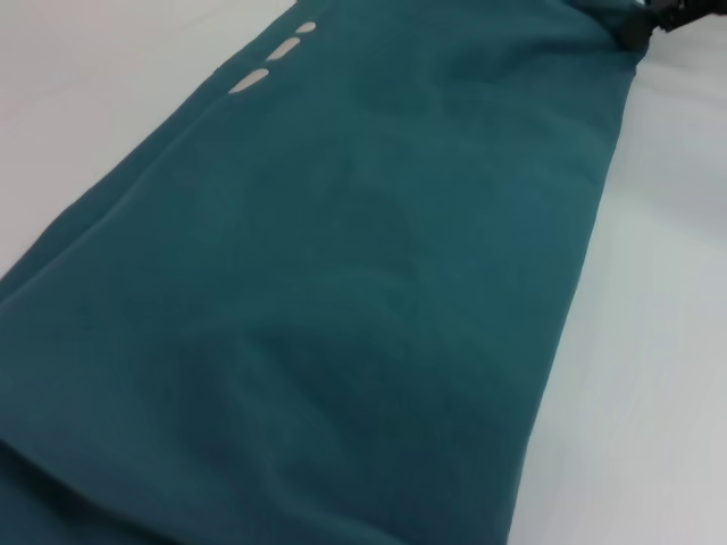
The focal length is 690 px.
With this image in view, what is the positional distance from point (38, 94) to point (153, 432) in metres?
0.26

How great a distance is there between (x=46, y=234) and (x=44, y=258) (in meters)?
0.02

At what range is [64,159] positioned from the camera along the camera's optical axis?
381mm

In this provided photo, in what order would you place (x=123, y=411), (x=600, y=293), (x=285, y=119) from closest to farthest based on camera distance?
(x=123, y=411) → (x=600, y=293) → (x=285, y=119)

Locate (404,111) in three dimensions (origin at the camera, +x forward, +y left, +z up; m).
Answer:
(0.420, -0.030, 0.100)

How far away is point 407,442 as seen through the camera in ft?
0.90

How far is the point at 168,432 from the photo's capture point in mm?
270

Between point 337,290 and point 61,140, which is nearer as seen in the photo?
point 337,290

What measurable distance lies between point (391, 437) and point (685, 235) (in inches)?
8.01

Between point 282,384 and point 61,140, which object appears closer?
point 282,384

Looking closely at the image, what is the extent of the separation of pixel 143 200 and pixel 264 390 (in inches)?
5.30

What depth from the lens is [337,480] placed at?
26.3cm

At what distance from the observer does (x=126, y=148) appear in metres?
0.39

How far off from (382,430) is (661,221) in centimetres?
20.3

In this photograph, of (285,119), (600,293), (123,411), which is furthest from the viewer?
(285,119)

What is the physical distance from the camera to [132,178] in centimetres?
37.3

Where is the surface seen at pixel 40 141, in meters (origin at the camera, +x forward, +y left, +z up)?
(0.391, 0.176, 0.076)

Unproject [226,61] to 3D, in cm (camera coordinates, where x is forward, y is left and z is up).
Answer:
(46.0, 8.5, 14.2)

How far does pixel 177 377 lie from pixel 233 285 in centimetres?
5.4

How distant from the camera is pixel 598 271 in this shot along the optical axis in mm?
345

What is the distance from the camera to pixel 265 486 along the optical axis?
0.838 feet

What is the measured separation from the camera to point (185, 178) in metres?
0.37

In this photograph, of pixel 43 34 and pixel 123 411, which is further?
pixel 43 34
